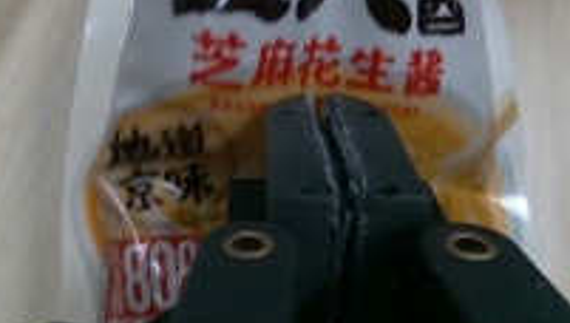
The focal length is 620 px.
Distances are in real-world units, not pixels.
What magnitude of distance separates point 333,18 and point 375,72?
1.1cm

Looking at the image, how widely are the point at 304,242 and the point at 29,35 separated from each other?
8.6cm

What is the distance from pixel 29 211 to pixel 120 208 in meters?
0.04

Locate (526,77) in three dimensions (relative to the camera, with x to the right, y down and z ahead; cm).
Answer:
(5.8, -2.0, 14.9)

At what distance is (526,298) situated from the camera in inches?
2.45

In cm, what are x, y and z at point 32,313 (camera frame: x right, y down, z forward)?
(-4.6, 2.7, 11.2)

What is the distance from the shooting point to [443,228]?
0.07 meters

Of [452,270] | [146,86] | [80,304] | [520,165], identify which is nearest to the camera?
[452,270]

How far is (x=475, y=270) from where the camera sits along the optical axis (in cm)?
6.6

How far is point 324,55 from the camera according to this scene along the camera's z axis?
0.10 meters

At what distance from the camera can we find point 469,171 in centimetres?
10.2

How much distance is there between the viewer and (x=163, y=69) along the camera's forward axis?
0.09m

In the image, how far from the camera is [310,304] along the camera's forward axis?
7.7 cm

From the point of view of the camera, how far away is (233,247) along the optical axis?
6.7 cm

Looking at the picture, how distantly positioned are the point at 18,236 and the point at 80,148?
0.03 m

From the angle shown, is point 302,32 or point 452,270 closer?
point 452,270

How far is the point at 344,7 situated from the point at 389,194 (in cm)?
3.4

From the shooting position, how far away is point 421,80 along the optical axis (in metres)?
0.10

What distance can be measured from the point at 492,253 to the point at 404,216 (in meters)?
0.01

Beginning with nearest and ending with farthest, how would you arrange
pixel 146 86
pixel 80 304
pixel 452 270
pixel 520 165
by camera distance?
pixel 452 270 → pixel 146 86 → pixel 80 304 → pixel 520 165

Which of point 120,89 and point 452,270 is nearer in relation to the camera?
point 452,270

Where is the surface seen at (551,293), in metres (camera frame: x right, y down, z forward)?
(0.026, 0.013, 0.063)

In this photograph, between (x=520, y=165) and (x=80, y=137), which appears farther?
(x=520, y=165)
